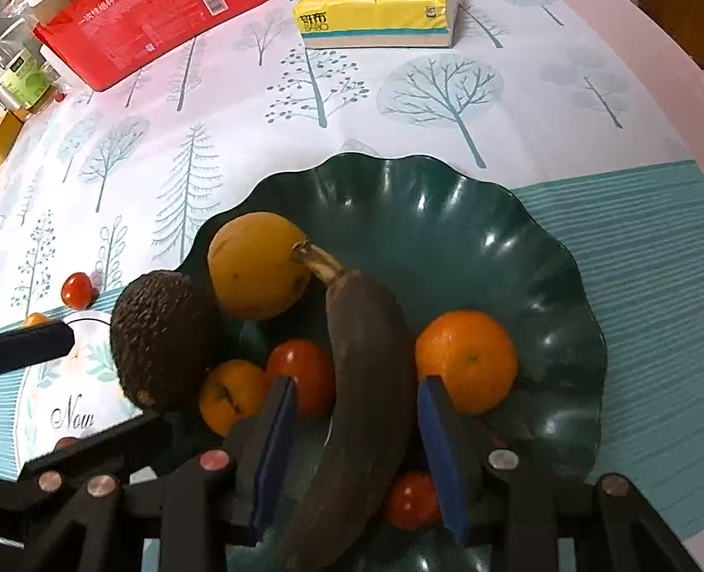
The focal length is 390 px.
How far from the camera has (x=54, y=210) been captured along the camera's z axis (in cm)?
32.5

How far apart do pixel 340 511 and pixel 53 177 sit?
47.1 centimetres

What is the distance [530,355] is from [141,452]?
0.534ft

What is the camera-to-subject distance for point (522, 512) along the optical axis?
6.0cm

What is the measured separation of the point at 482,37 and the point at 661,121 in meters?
0.166

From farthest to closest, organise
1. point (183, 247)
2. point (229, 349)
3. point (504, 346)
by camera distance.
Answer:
point (183, 247)
point (229, 349)
point (504, 346)

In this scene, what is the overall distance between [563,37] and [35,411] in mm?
564

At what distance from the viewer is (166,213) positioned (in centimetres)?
27.2

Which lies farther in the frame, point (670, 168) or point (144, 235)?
point (144, 235)

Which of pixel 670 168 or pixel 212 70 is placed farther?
pixel 212 70

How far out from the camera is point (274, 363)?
0.570 ft

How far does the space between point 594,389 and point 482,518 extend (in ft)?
0.366

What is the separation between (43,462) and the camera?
0.073 meters

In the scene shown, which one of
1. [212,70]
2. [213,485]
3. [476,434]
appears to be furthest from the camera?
[212,70]

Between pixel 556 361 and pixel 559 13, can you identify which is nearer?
pixel 556 361

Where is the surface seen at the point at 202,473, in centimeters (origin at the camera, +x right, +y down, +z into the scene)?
(-3.2, 4.0, 7.2)

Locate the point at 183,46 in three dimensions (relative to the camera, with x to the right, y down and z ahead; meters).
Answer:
(-0.213, -0.299, 0.387)

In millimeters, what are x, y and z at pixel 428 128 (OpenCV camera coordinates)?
(51, -106, 244)

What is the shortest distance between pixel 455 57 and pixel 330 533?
0.329m

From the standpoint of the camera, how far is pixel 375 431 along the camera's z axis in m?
0.147

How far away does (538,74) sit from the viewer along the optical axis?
0.244 meters

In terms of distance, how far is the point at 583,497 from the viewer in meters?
0.066

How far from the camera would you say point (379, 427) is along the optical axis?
0.483 feet
